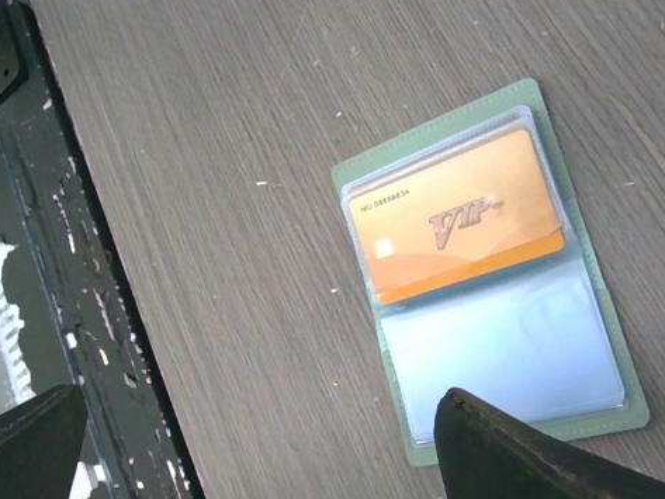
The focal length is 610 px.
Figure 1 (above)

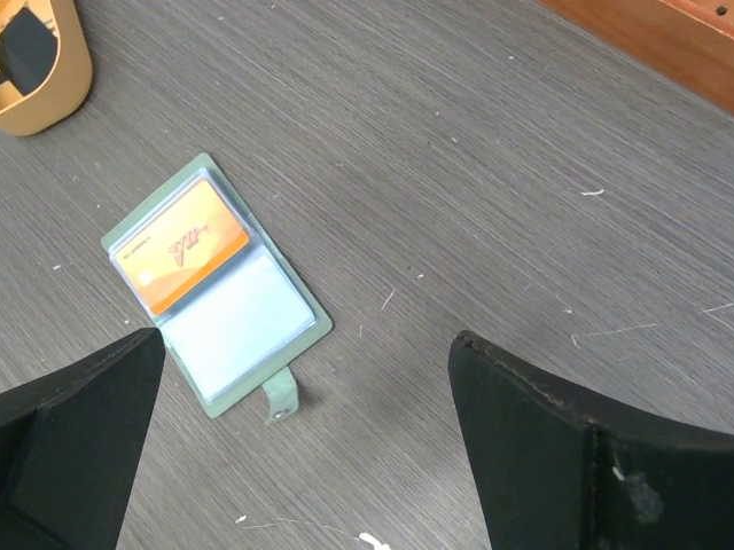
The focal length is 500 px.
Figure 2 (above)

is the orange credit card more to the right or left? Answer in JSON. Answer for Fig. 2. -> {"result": "left"}
